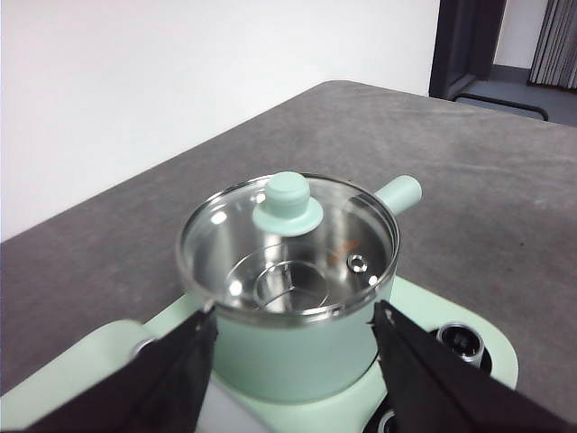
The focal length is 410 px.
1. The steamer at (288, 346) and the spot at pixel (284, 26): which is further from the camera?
The spot at pixel (284, 26)
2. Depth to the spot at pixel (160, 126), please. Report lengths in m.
Approximately 0.670 metres
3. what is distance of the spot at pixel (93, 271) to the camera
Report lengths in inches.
Approximately 19.0 inches
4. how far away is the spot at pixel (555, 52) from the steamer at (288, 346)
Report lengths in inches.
Approximately 127.0 inches
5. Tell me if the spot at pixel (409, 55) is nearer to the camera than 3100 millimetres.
Yes
